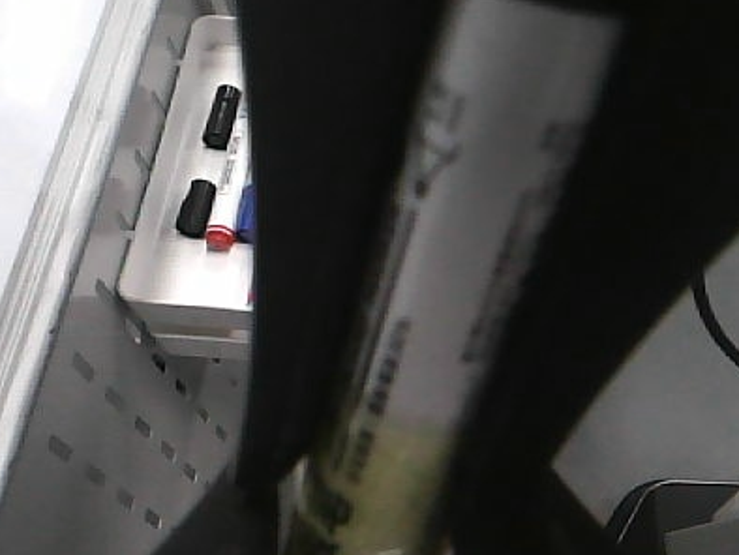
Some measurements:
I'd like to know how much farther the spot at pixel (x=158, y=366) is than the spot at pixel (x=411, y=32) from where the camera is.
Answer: 0.464m
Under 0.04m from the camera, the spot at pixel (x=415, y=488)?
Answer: nope
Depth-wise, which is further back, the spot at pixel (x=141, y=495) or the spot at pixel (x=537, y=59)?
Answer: the spot at pixel (x=141, y=495)
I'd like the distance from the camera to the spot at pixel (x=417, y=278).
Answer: 0.082m
